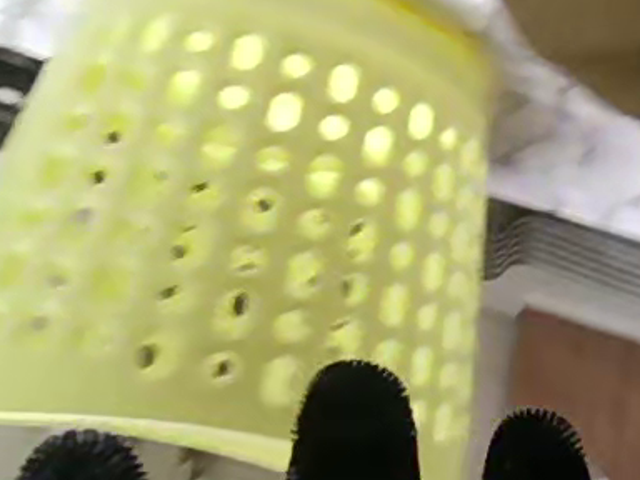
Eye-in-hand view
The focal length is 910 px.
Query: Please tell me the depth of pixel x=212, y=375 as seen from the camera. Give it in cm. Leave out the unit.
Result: 29.1
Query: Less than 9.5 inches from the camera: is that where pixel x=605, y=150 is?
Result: no
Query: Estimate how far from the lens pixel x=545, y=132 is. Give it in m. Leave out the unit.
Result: 0.426
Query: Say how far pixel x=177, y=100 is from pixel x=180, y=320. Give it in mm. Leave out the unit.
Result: 77
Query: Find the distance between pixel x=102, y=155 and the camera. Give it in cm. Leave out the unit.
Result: 32.4
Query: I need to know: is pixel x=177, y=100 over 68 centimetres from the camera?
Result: no
